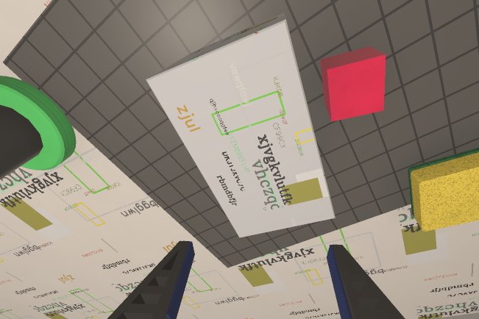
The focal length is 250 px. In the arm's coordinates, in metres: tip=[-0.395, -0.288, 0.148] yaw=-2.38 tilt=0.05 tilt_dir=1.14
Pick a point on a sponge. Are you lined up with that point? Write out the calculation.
Sponge: pixel (469, 185)
Spot straight below the gripper: (266, 179)
Error right in the picture ~ 0.186 m
Error up in the picture ~ -0.038 m
Picture right, in the arm's axes = (cos(yaw), sin(yaw)) = (cos(-2.38), sin(-2.38)) = (-0.724, -0.690)
Picture up, in the arm's axes = (-sin(yaw), cos(yaw)) = (0.690, -0.724)
Move = error right * picture right + error up * picture up = 0.186 * (-0.724, -0.690) + (-0.038) * (0.690, -0.724) = (-0.161, -0.101) m
Target = tip + move = (-0.395, -0.288) + (-0.161, -0.101) = (-0.556, -0.389) m
Distance to move = sqrt((-0.161)**2 + (-0.101)**2) = 0.190 m
Lined up (within 0.02 m)? 0.190 >= 0.02, so no
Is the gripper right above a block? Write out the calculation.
Block: pixel (354, 83)
Spot straight below the gripper: (266, 179)
Error right in the picture ~ 0.058 m
Error up in the picture ~ 0.049 m
Picture right, in the arm's axes = (cos(yaw), sin(yaw)) = (cos(-2.38), sin(-2.38)) = (-0.724, -0.690)
Picture up, in the arm's axes = (-sin(yaw), cos(yaw)) = (0.690, -0.724)
Move = error right * picture right + error up * picture up = 0.058 * (-0.724, -0.690) + 0.049 * (0.690, -0.724) = (-0.008, -0.075) m
Target = tip + move = (-0.395, -0.288) + (-0.008, -0.075) = (-0.403, -0.363) m
Distance to move = sqrt((-0.008)**2 + (-0.075)**2) = 0.075 m
Lined up (within 0.02 m)? 0.075 >= 0.02, so no
